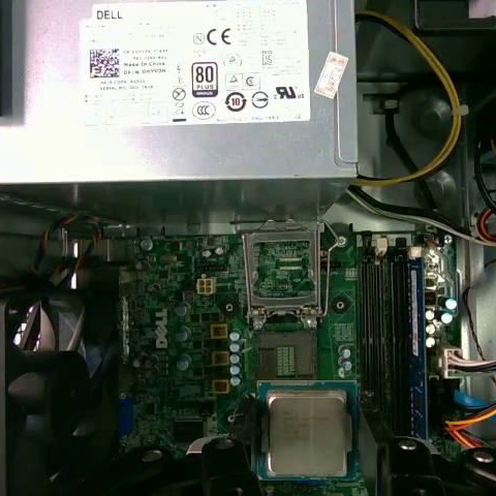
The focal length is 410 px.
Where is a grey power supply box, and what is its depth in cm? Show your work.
Position in the image: (161, 93)
Endpoints: (9, 111), (355, 111)
Size in the image = 355 - 9 = 346 px
Actual size ≈ 11.8 cm
Distance = focal length × actual size / size in the image = 410 × 11.8 / 346 = 14.0 cm
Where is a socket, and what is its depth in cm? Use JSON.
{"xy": [286, 357], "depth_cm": 27.6}
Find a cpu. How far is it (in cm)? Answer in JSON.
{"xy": [307, 432], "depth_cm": 14.9}
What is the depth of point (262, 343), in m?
0.275
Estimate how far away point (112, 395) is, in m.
0.224
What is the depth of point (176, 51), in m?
0.139
